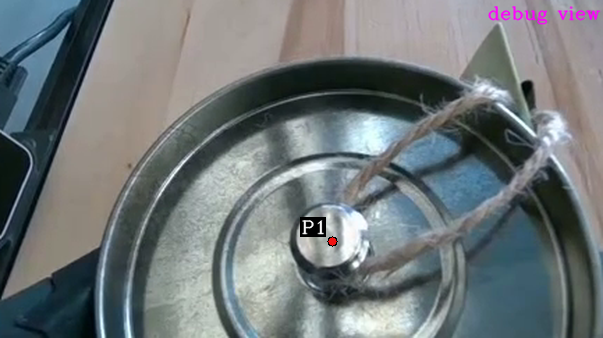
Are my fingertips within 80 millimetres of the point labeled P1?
Yep.

